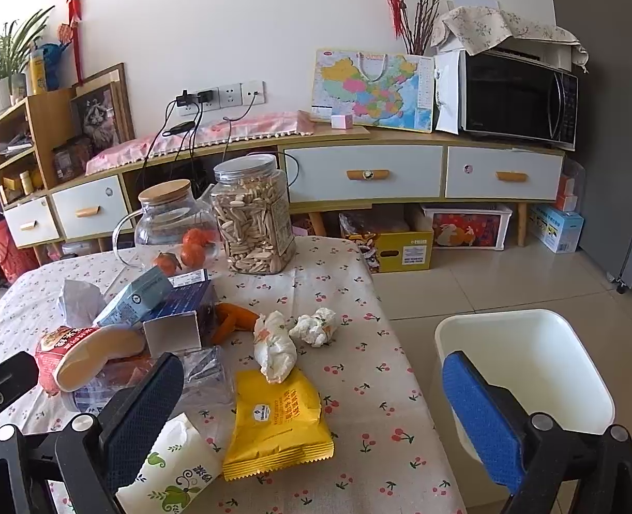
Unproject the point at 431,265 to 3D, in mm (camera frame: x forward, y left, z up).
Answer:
(996, -375, -25)

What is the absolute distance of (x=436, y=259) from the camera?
102.8 centimetres

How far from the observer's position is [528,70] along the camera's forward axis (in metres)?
0.674

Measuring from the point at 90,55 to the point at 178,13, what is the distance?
450mm

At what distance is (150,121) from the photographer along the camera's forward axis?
1079 mm

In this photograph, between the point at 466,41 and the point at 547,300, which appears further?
the point at 547,300

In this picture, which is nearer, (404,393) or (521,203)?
(404,393)

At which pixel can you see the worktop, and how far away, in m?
(365, 472), 0.198 m

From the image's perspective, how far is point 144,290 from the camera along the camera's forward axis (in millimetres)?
281

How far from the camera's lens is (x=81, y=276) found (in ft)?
1.541

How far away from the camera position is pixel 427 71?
0.911 metres

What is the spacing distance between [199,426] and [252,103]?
100.7 centimetres

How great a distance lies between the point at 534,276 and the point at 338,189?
0.722 metres

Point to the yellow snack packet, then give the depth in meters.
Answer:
[276, 419], 0.220 meters

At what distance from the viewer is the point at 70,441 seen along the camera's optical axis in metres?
0.051

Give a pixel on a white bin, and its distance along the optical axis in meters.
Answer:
(528,376), 0.422 meters

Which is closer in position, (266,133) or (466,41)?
(466,41)

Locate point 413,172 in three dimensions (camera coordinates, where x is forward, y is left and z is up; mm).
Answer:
(909, -293, 255)

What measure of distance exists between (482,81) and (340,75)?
0.487 metres

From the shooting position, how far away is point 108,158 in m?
0.924
